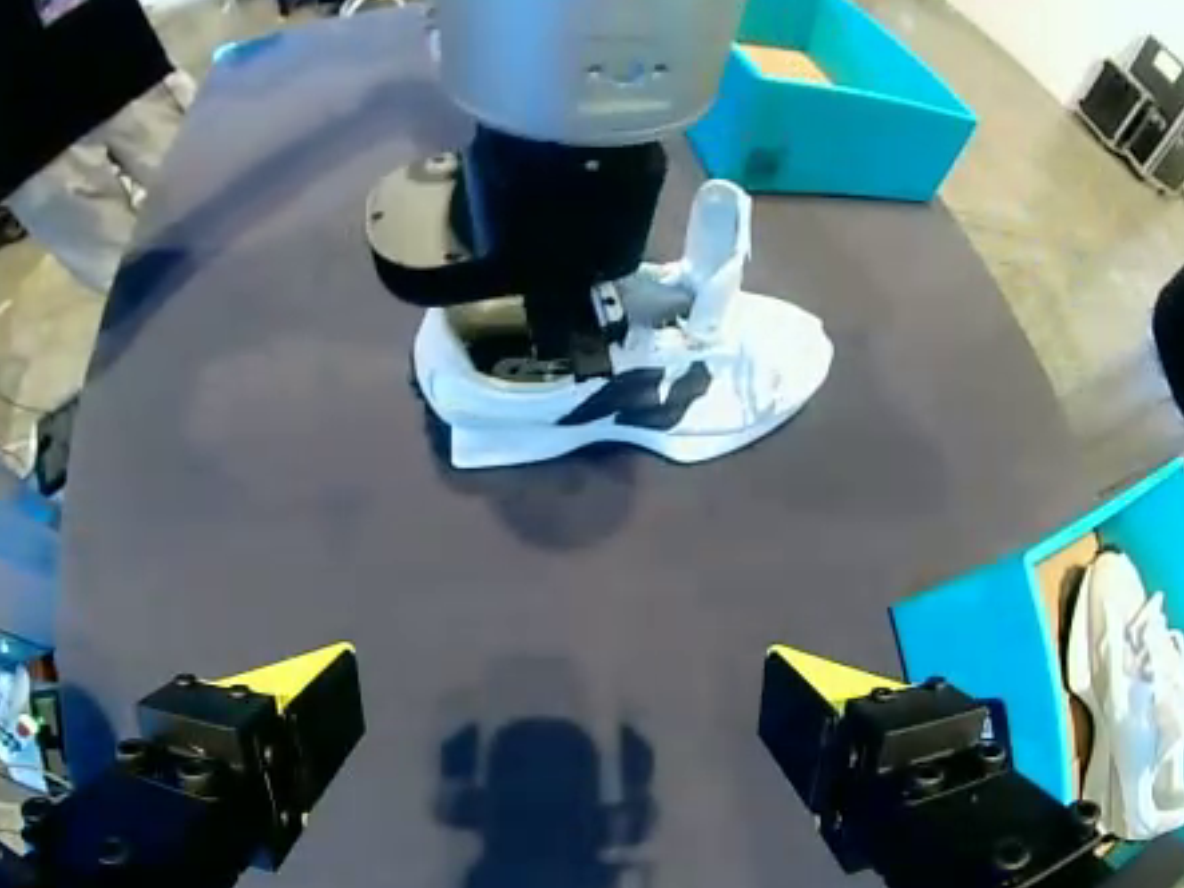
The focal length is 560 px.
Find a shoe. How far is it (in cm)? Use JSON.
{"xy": [714, 362], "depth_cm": 33.3}
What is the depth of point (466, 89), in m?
0.137
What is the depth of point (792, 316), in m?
0.365
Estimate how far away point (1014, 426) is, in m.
0.418
